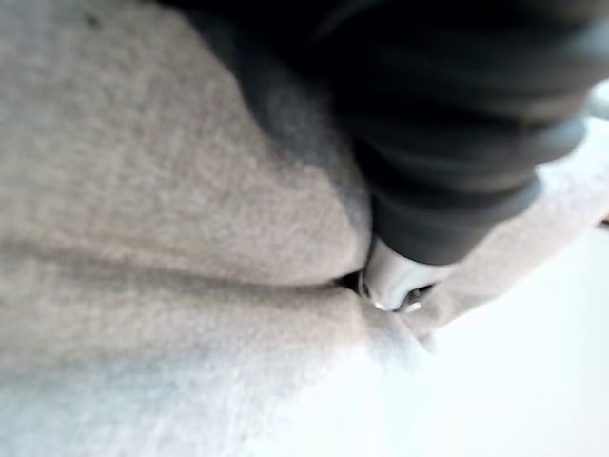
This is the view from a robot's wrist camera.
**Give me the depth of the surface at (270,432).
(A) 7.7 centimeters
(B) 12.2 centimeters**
(A) 7.7 centimeters

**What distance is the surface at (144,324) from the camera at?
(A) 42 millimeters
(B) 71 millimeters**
(B) 71 millimeters

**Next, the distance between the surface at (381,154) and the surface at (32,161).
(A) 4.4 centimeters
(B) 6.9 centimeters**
(B) 6.9 centimeters

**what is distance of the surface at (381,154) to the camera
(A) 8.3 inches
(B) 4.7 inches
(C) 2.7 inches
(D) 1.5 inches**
(C) 2.7 inches

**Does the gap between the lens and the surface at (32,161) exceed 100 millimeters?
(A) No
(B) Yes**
(A) No

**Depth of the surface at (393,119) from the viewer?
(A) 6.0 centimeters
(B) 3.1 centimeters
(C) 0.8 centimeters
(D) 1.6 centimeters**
(A) 6.0 centimeters

